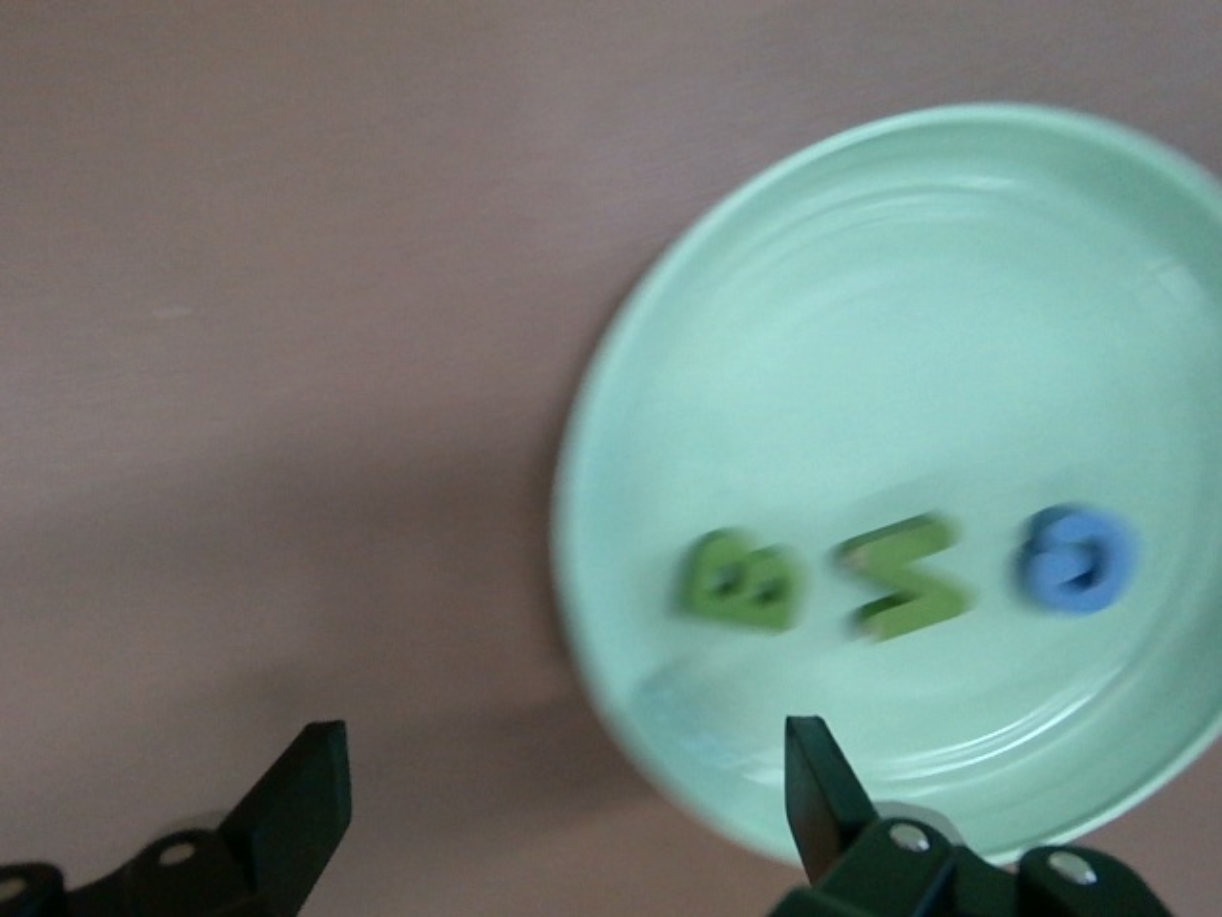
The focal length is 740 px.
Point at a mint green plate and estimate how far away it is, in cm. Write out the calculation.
Location: (951, 314)
Endpoints: (887, 121), (887, 799)
Apparent size = 799 - 121 = 678 px
Actual size ≈ 18.1 cm
Distance from the camera = focal length * actual size / apparent size = 740 * 18.1 / 678 = 19.8 cm
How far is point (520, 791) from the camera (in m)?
0.215
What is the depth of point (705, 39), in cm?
18.4
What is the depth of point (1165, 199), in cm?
17.7
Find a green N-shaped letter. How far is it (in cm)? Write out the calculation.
Location: (923, 600)
Endpoints: (890, 525), (924, 625)
Apparent size = sqrt((924 - 890)^2 + (625 - 525)^2) = 106 px
Actual size ≈ 3.0 cm
Distance from the camera = focal length * actual size / apparent size = 740 * 3.0 / 106 = 20.9 cm
